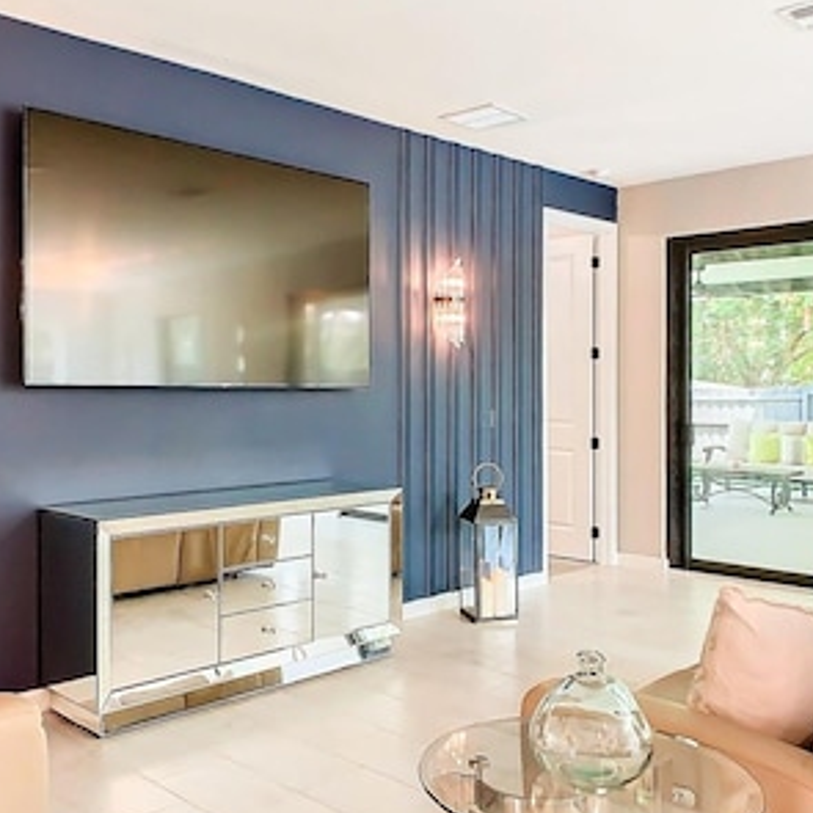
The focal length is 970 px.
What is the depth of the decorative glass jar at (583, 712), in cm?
179.0
